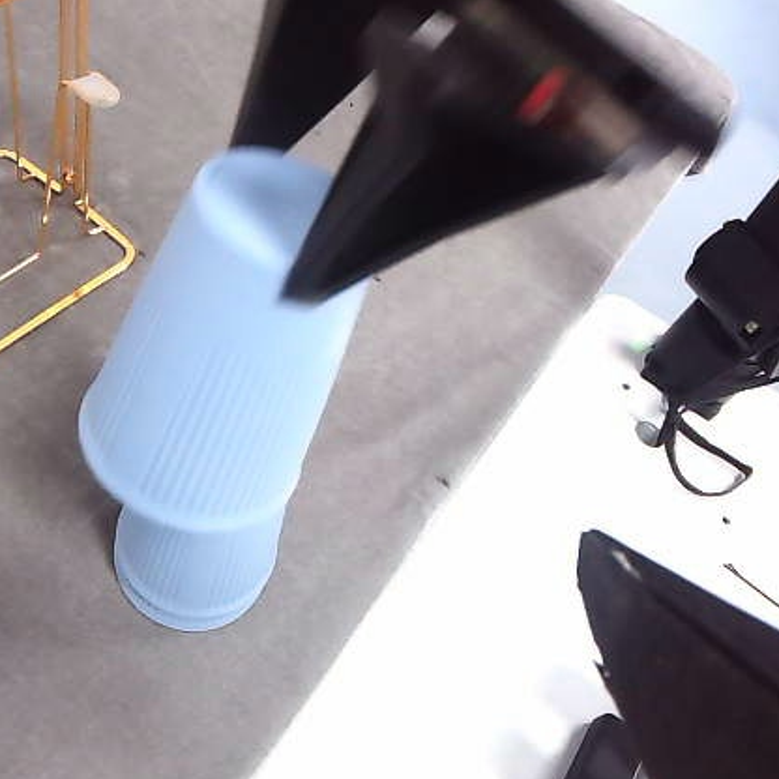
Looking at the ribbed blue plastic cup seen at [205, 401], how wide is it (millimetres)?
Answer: About 77 mm
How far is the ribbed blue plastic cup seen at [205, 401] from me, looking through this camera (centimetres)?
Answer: About 27.7 cm
